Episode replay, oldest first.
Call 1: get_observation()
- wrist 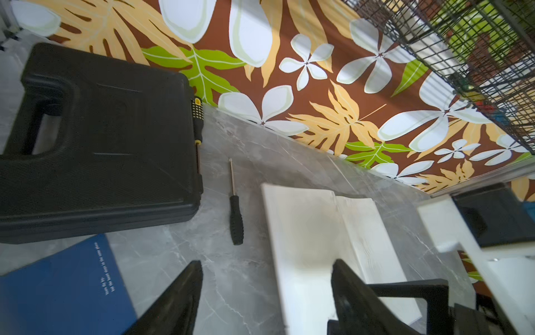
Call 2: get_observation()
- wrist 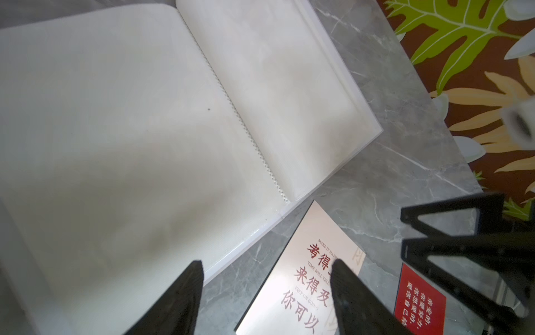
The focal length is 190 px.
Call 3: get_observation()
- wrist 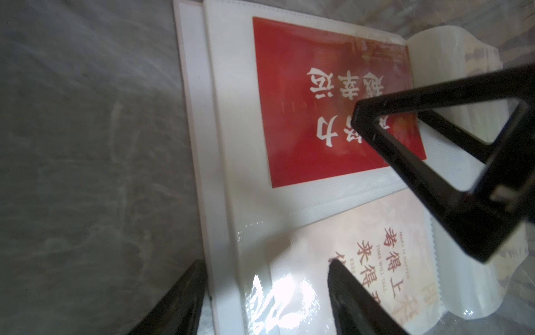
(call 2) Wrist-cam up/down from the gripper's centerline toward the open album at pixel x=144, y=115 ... Up.
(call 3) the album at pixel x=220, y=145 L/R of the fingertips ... Left.
